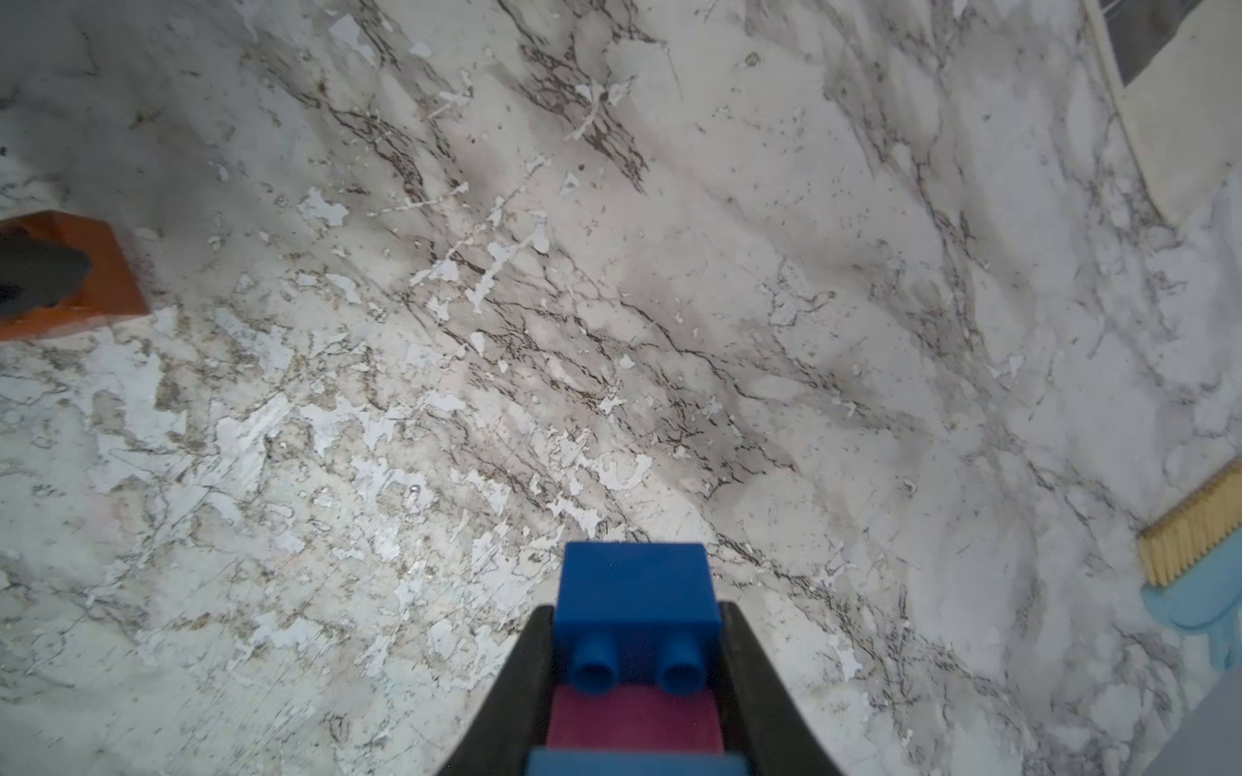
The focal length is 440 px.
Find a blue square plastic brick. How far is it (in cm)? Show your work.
Position in the image: (636, 623)
Endpoints: (554, 618), (720, 618)
Size in the image = 720 − 554 = 166 px
Actual size ≈ 3.0 cm
Depth = focal length × actual size ÷ size in the image = 440 × 3.0 ÷ 166 = 8.0 cm
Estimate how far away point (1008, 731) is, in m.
0.295
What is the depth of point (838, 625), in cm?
25.0
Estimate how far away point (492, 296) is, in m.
0.185
